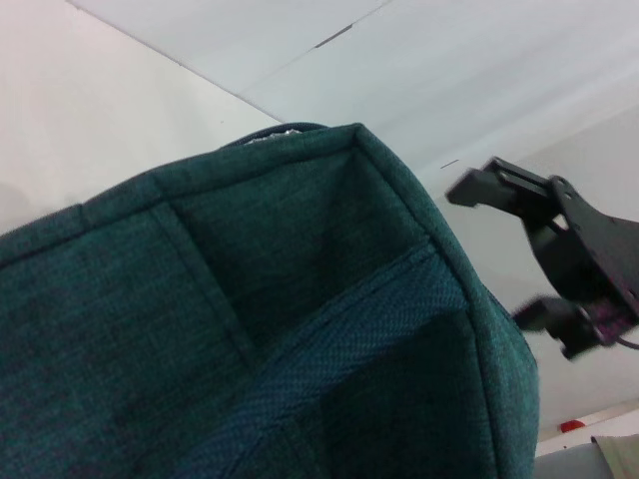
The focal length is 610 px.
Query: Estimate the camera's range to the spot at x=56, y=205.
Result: 0.340 meters
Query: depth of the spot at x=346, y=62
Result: 0.663 meters
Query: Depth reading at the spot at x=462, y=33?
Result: 0.703 meters
